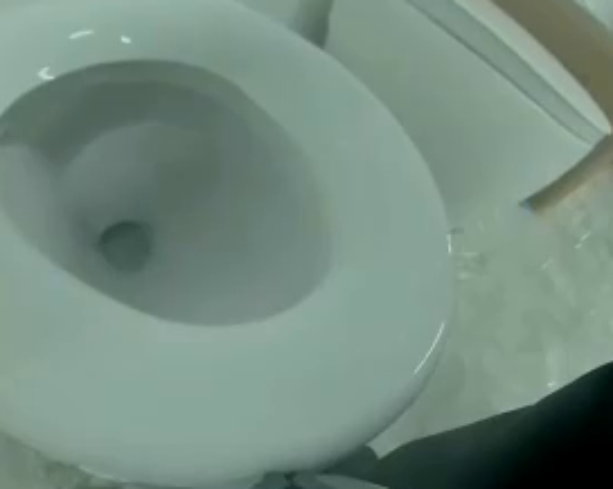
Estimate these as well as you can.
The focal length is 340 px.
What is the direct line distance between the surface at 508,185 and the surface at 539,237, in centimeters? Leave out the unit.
56.9

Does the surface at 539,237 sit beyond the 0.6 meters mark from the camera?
Yes.

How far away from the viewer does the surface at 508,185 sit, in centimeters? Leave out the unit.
71.4

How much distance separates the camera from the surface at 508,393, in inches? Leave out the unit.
28.1

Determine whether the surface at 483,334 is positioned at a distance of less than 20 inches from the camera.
No.

